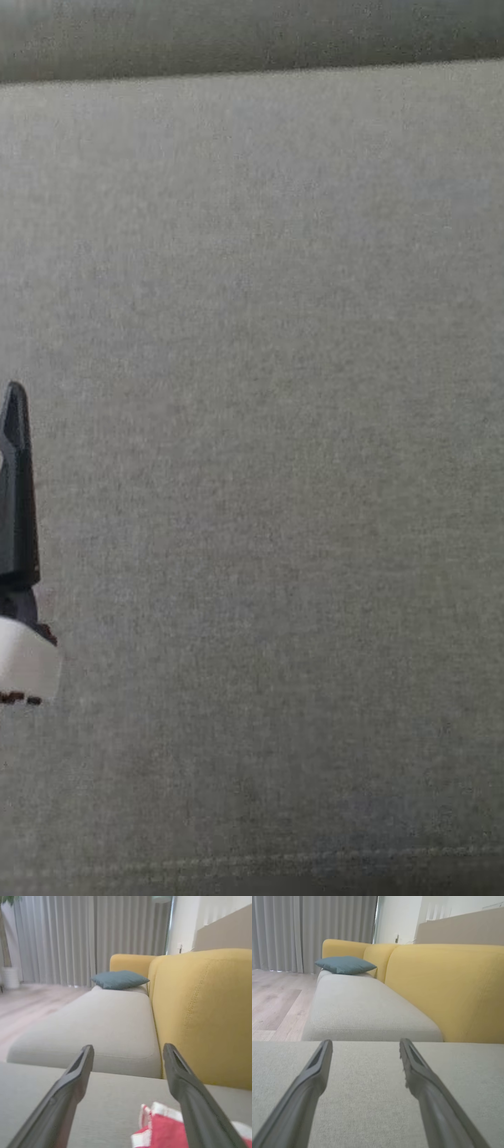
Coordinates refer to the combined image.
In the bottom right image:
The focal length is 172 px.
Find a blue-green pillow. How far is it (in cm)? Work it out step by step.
Location: (345, 964)
Endpoints: (315, 962), (377, 967)
Size in the image = √((377 - 315)² + (967 - 962)²) = 62 px
Actual size ≈ 64.1 cm
Depth = focal length · actual size / size in the image = 172 · 64.1 / 62 = 177.8 cm
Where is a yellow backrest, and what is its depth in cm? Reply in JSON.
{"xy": [462, 990], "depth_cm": 66.2}
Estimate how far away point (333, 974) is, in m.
1.483
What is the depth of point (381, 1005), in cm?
79.3
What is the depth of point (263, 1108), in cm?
24.0
